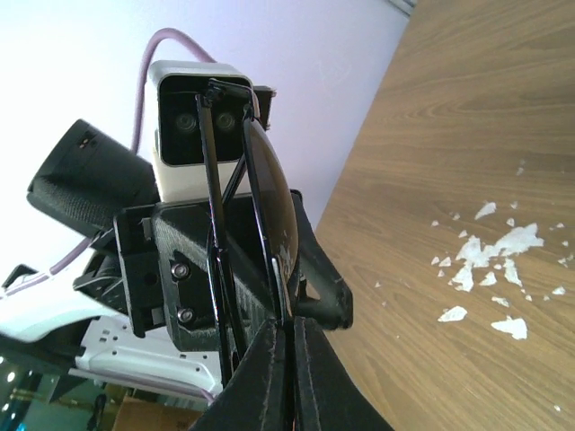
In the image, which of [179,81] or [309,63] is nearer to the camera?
[179,81]

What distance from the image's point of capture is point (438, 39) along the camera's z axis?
0.612 m

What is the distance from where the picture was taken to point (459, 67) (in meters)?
0.527

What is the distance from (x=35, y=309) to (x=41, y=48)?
50.7 cm

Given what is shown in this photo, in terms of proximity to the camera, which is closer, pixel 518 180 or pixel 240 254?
pixel 240 254

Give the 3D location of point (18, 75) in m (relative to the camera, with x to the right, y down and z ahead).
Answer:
(-0.480, -0.250, 0.617)

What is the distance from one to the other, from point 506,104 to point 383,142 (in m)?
0.255

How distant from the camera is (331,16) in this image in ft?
2.450

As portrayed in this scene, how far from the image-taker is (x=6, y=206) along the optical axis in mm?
652

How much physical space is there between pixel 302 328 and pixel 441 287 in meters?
0.365

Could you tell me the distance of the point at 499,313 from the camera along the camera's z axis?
1.073 feet

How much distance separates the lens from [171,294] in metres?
0.152

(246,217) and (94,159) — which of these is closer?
(246,217)

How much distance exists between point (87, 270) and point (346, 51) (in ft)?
2.280

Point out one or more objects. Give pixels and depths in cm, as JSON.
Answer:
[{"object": "lens", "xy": [270, 193], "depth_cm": 10.6}]

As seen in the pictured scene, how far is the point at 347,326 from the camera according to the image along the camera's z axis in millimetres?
124

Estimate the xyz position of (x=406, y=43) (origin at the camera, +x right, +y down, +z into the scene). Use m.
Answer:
(0.245, -0.361, 0.725)

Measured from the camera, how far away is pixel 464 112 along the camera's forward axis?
480 mm
